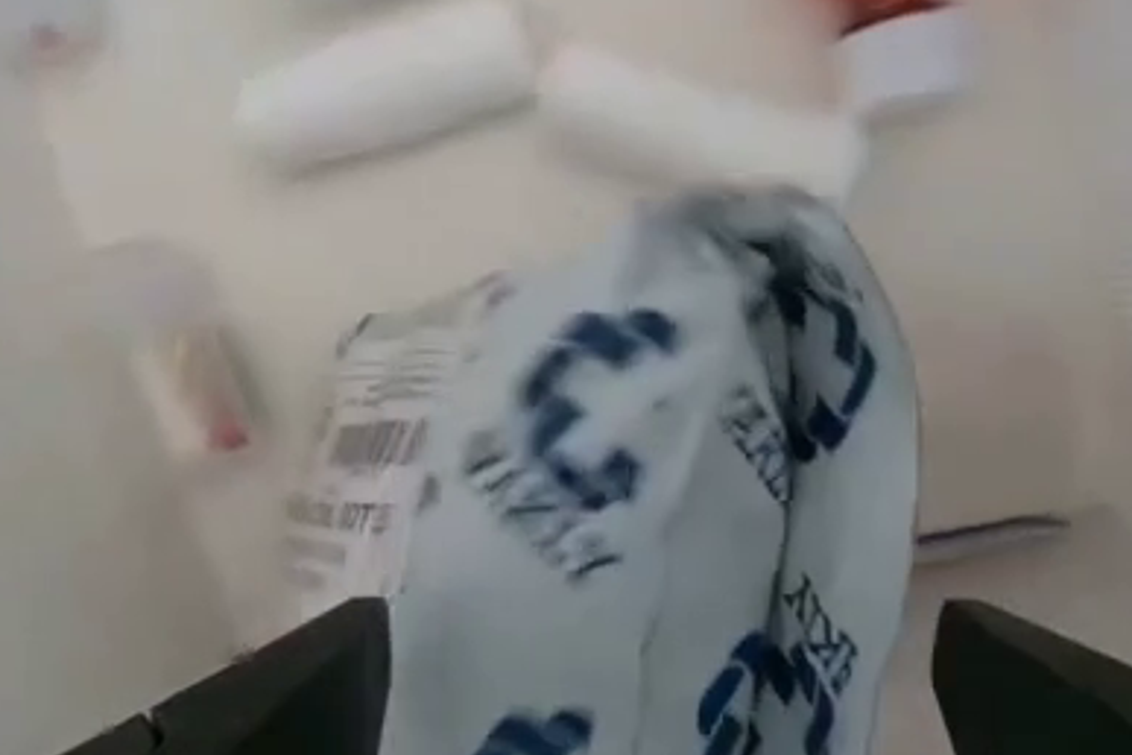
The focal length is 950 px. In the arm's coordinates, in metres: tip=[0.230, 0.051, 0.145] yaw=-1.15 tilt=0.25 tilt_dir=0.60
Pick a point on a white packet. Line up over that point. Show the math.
White packet: at (478, 583)
Going straight down, the gripper lands at: (631, 639)
Offset right in the picture ≈ -0.018 m
Offset up in the picture ≈ 0.006 m
Picture right, in the arm's axes = (cos(yaw), sin(yaw)) = (cos(-1.15), sin(-1.15)) = (0.408, -0.913)
Picture up, in the arm's axes = (-sin(yaw), cos(yaw)) = (0.913, 0.408)
Move = offset right × picture right + offset up × picture up = -0.018 × (0.408, -0.913) + 0.006 × (0.913, 0.408) = (-0.002, 0.019) m
New position = tip + move = (0.230, 0.051) + (-0.002, 0.019) = (0.228, 0.070) m
Length of the move = √((-0.002)² + 0.019²) = 0.019 m
Lined up before the move (within 0.02 m)? 0.019 < 0.02, so yes
